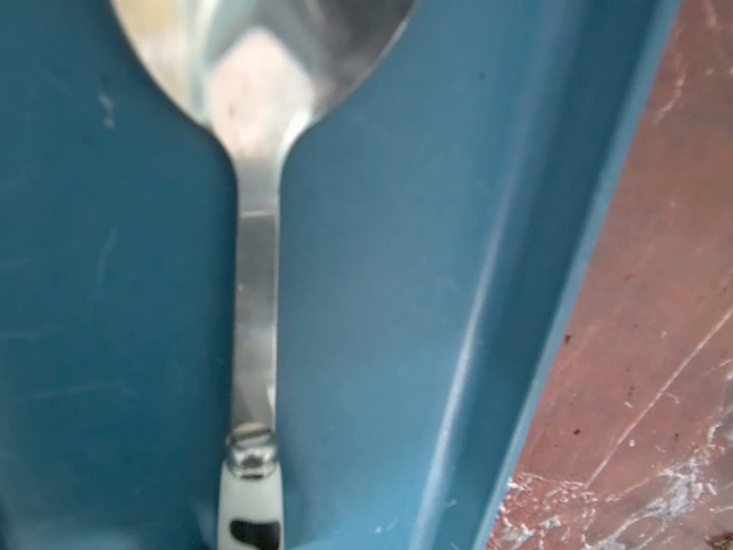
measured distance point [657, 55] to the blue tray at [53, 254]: 8 cm
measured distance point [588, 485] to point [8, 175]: 16 cm
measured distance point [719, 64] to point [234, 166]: 9 cm
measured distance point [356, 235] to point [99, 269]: 4 cm
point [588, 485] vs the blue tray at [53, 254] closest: the blue tray at [53, 254]
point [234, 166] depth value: 6 cm
